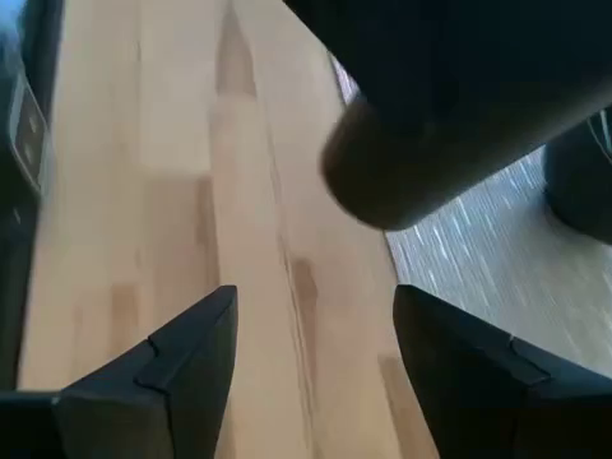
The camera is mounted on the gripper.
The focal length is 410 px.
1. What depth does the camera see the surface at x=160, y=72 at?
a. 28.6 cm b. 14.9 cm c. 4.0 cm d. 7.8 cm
a. 28.6 cm
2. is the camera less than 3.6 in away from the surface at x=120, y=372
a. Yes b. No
a. Yes
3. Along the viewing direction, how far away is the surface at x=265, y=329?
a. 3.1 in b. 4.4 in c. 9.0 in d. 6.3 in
c. 9.0 in
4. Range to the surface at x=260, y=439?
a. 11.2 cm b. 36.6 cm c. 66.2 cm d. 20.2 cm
d. 20.2 cm
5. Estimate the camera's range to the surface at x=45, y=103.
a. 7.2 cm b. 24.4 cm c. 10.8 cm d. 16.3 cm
b. 24.4 cm
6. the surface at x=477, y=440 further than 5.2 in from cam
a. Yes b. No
b. No
